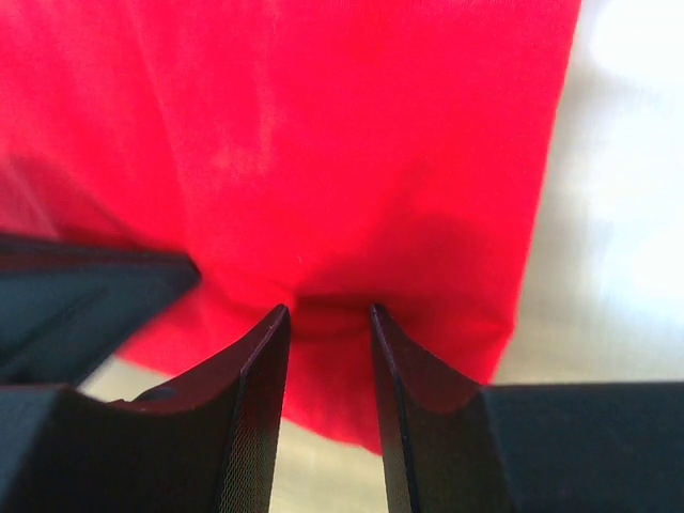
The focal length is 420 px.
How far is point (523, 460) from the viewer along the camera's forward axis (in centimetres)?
3.1

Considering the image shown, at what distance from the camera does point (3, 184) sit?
19.2 centimetres

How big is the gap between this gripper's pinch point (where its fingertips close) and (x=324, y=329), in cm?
1.4

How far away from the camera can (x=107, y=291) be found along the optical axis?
0.499 ft

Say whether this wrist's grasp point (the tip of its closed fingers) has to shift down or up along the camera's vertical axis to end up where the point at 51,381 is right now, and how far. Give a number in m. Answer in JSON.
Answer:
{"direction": "down", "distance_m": 0.024}

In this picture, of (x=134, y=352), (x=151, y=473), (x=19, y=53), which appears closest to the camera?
(x=151, y=473)

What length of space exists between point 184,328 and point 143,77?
0.103m

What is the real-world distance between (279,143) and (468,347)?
0.309ft

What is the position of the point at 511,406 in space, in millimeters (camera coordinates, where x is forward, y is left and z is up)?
(33, -13, -12)

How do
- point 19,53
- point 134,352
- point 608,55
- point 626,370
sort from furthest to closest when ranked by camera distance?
1. point 134,352
2. point 19,53
3. point 626,370
4. point 608,55

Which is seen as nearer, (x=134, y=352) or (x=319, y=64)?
(x=319, y=64)

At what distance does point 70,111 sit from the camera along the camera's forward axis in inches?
6.42

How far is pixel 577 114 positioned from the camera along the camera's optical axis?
4.58 inches

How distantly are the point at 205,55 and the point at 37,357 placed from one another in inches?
4.68

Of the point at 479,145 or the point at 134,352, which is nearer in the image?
the point at 479,145

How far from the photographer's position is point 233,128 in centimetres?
14.3

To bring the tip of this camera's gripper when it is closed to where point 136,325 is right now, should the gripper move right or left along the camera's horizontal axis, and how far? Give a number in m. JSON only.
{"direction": "left", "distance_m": 0.076}

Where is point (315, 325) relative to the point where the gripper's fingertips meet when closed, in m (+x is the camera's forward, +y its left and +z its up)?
(0.012, 0.005, -0.006)

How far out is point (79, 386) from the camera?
0.155 m

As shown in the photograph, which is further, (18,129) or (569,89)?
(18,129)

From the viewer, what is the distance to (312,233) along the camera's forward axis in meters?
0.144

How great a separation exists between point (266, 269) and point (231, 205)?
0.026 metres

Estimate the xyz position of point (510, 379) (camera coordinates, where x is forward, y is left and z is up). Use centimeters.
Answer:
(15.2, -6.0, -4.4)

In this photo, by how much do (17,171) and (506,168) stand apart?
203 millimetres

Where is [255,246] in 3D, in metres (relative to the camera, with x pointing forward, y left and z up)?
(0.153, 0.032, 0.005)

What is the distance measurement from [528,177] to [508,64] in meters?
0.032

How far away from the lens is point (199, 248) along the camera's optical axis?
0.166 metres
